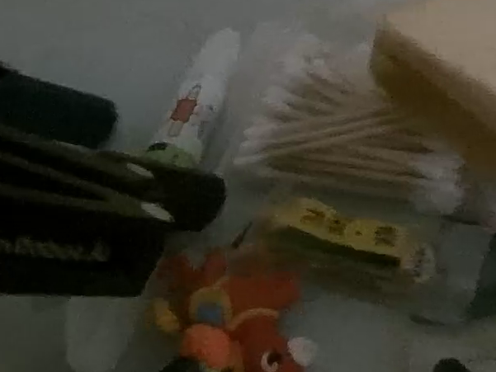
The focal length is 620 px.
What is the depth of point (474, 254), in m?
0.177
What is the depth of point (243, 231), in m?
0.195
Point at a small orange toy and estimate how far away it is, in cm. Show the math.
Pixel: (222, 313)
Edges: (166, 296), (310, 363)
Size in pixels = sqrt((310 - 166)^2 + (363 - 296)^2) = 159 px
Physical size: about 4.7 cm
Distance = focal length * physical size / size in pixels = 620 * 4.7 / 159 = 18.3 cm
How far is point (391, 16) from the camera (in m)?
0.172
